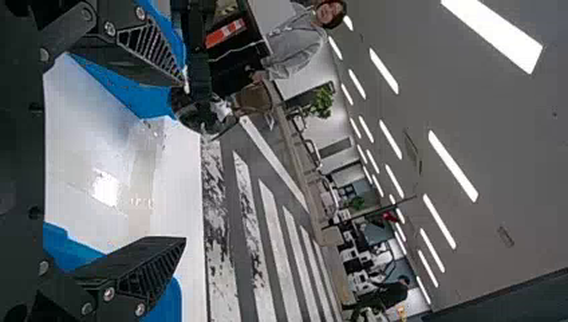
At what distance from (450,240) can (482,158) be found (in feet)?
10.05

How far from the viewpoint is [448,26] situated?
3.20 meters

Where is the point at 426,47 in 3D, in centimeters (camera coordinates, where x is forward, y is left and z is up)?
(382.4, -182.7, 148.2)

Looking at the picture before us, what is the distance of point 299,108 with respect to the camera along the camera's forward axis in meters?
9.34

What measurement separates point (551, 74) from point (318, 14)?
1.79m

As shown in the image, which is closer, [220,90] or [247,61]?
[247,61]

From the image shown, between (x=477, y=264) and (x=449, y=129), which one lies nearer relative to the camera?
(x=449, y=129)

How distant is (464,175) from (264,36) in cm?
370.7

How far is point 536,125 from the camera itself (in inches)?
95.94

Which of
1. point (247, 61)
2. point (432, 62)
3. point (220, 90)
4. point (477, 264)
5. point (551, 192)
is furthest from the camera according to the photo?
point (477, 264)

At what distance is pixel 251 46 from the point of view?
194.8cm

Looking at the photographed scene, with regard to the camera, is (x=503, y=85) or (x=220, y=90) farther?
(x=503, y=85)

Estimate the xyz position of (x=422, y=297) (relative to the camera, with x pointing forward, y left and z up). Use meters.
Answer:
(10.212, -4.742, -4.863)

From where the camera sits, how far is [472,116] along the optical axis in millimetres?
3368

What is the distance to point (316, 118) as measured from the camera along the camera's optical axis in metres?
9.52

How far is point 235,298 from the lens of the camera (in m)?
2.20

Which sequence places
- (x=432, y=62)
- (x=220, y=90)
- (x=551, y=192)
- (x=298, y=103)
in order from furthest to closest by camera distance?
(x=298, y=103), (x=432, y=62), (x=551, y=192), (x=220, y=90)

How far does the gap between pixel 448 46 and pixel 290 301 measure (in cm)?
346.2

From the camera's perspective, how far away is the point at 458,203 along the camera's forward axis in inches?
189.72

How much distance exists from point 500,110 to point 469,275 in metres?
4.28

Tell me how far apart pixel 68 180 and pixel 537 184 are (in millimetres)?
3542

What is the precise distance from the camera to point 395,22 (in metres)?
4.40

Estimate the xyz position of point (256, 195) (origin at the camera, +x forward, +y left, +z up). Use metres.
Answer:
(3.756, 0.412, -0.458)
